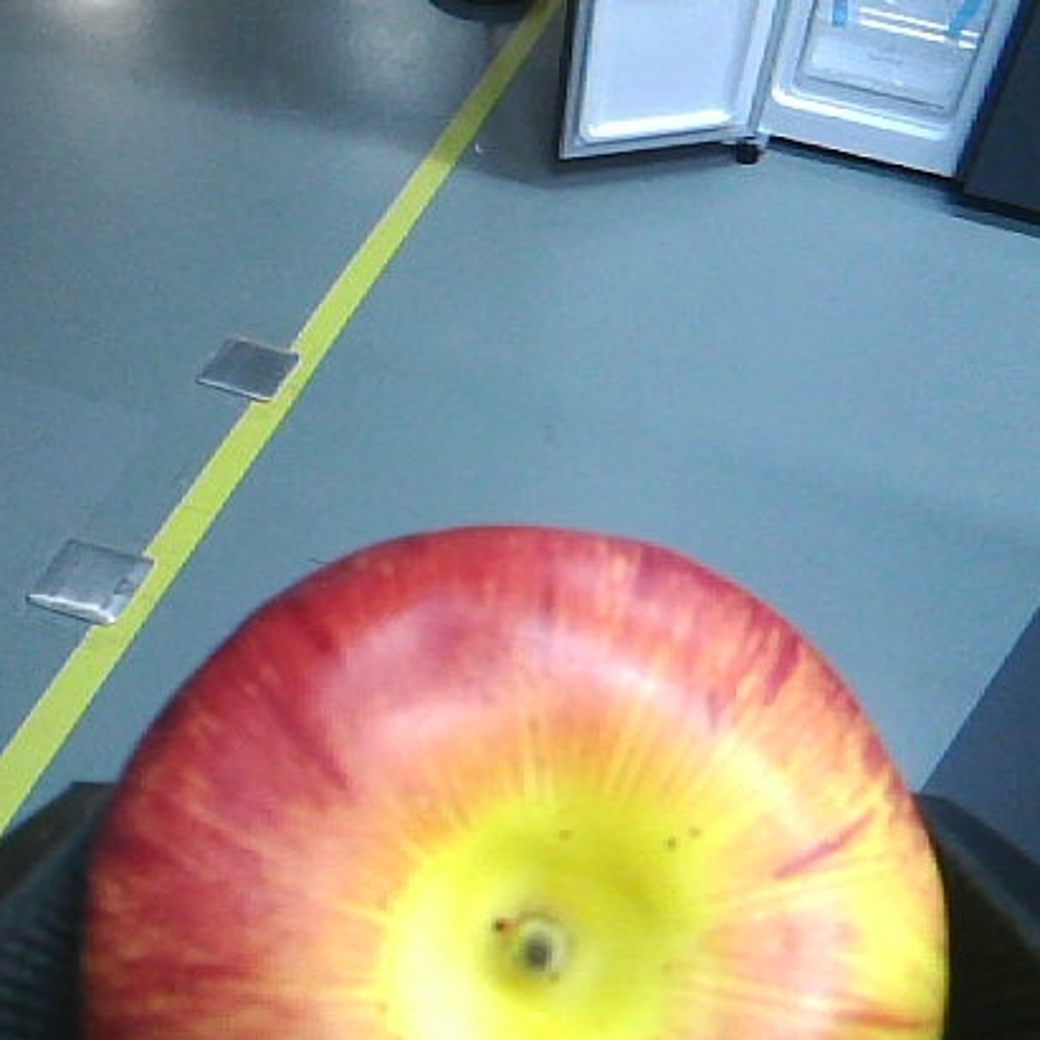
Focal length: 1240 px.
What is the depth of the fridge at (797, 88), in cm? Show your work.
True span ≈ 75.3 cm
Endpoints: (565, 88), (985, 88)
Apparent span = 985 - 565 = 420 px
Depth = focal length × true span / apparent span = 1240 × 75.3 / 420 = 222.3 cm
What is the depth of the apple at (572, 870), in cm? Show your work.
True span ≈ 7.2 cm
Endpoints: (89, 870), (934, 870)
Apparent span = 934 - 89 = 845 px
Depth = focal length × true span / apparent span = 1240 × 7.2 / 845 = 10.6 cm
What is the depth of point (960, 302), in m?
2.107
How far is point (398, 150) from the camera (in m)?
2.310
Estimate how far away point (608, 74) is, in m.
2.119
